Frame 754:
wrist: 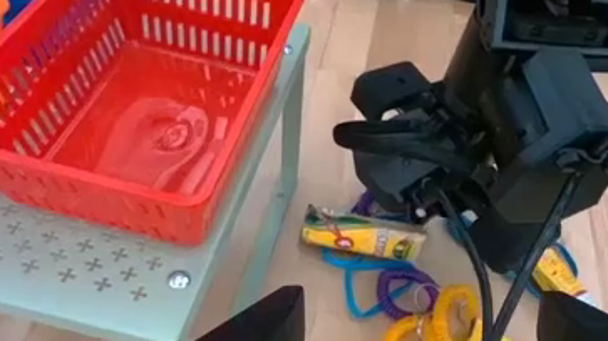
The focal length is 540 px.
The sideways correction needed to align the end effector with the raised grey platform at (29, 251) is 16 centimeters left.
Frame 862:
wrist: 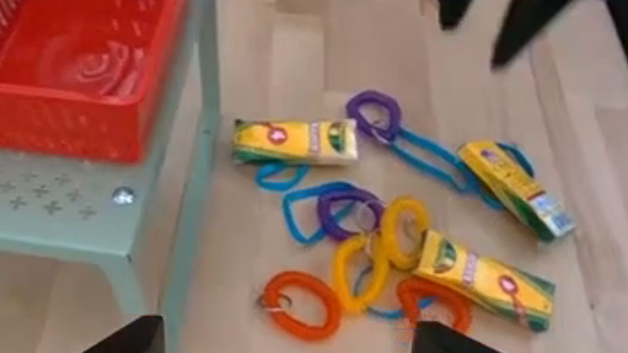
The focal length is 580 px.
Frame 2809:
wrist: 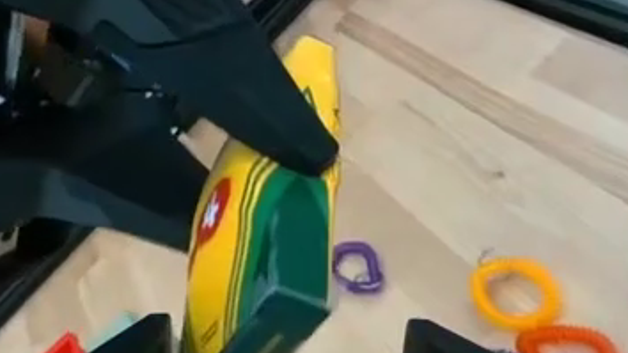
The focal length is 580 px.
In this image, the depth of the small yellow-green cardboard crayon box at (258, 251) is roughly 11 centimeters.
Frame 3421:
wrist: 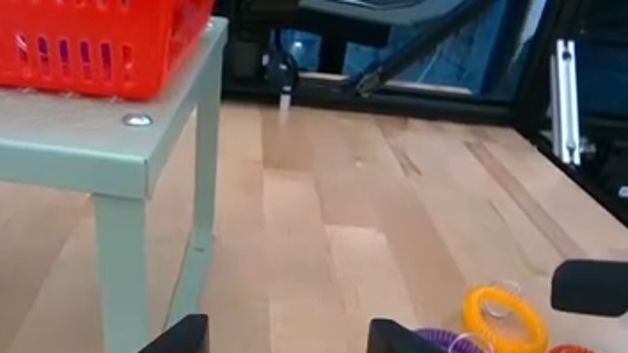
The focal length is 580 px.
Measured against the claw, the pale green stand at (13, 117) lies left.
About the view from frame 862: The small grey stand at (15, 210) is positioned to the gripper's left.
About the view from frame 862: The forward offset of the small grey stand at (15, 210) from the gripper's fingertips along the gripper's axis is 15 centimeters.
